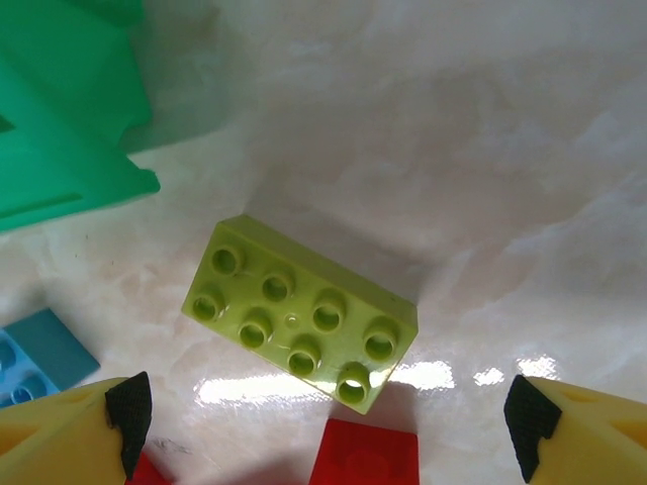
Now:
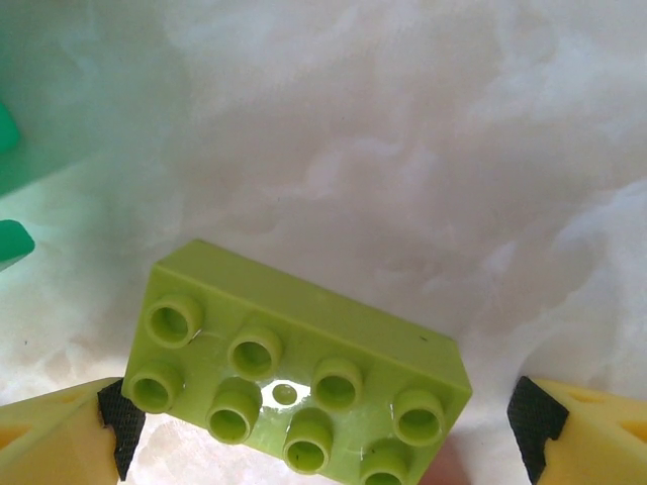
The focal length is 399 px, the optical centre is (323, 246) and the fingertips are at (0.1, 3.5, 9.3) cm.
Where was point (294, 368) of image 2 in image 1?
[301, 301]
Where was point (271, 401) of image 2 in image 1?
[283, 323]
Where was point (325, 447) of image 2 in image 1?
[314, 358]
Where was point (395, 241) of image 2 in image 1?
[390, 235]
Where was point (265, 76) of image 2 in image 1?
[323, 108]
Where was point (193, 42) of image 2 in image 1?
[280, 78]
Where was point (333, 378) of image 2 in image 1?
[325, 311]
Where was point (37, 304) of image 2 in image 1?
[129, 236]
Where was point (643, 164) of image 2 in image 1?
[565, 211]
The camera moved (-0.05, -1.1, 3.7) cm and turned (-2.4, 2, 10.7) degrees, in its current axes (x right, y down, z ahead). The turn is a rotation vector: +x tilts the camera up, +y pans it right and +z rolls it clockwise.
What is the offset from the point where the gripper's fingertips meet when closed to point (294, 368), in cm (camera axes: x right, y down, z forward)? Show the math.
Match in image 1: (301, 301)
Lens distortion: small
Without the rotation = (301, 301) rotated by (2.4, -2, -10.7) degrees = (296, 289)
Parallax in y = 289 − 368 = -79 px
Pixels from centre = 289 − 246 = 43 px
Depth = (focal length × move down − pixels from centre × move ahead) / parallax = (399 × (-1.1) − 43 × 3.7) / (-79) = (-438.9 − 159.1) / (-79) = -598 / (-79) = 7.6 cm
Right of the camera = (x − centre x) × depth / focal length = (294 − 323) × 7.6 / 399 = -0.6 cm
Down from the camera = (y − centre y) × depth / focal length = (368 − 246) × 7.6 / 399 = 2.3 cm
Offset = (right, down, depth) − fingertips = (-0.6, 2.3, 7.6) − (0.1, 3.5, 9.3) = (-0.7, -1.2, -1.7) cm
Would the fingertips close on that exact spot? no
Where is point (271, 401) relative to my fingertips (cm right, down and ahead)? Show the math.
Match in image 1: (283, 323)
Lens distortion: small
Without the rotation = (283, 323) rotated by (2.4, -2, -10.7) degrees = (283, 313)
Parallax in y = 313 − 401 = -88 px
Pixels from centre = 313 − 246 = 67 px
Depth = (focal length × move down − pixels from centre × move ahead) / parallax = (399 × (-1.1) − 67 × 3.7) / (-88) = (-438.9 − 247.9) / (-88) = -686.8 / (-88) = 7.8 cm
Right of the camera = (x − centre x) × depth / focal length = (271 − 323) × 7.8 / 399 = -1.0 cm
Down from the camera = (y − centre y) × depth / focal length = (401 − 246) × 7.8 / 399 = 3.0 cm
Offset = (right, down, depth) − fingertips = (-1.0, 3.0, 7.8) − (0.1, 3.5, 9.3) = (-1.1, -0.5, -1.5) cm
Would the fingertips close on that exact spot? maybe
